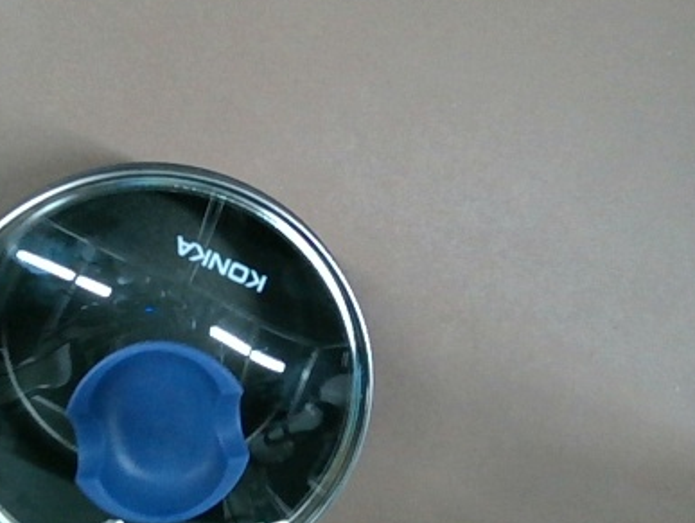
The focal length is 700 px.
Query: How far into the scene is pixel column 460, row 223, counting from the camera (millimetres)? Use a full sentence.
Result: Pixel column 460, row 223 lies at roughly 377 mm from the camera.
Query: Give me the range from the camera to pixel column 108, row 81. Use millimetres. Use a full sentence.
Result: The distance between the lens and pixel column 108, row 81 is 320 mm.
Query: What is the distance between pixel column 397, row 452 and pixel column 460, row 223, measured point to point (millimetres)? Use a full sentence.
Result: A string stretched from pixel column 397, row 452 to pixel column 460, row 223 would measure 129 mm.
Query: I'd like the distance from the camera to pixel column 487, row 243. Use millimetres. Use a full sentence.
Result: Measured from the camera, pixel column 487, row 243 is 383 mm away.
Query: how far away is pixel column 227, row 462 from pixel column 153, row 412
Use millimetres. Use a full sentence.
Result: The distance from pixel column 153, row 412 to pixel column 227, row 462 is 29 mm.
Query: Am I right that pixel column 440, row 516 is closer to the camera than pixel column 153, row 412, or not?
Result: No
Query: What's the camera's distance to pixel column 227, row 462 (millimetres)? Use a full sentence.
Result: Pixel column 227, row 462 sits 219 mm from the camera.
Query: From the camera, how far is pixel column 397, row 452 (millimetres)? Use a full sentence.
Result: The depth at pixel column 397, row 452 is 385 mm.
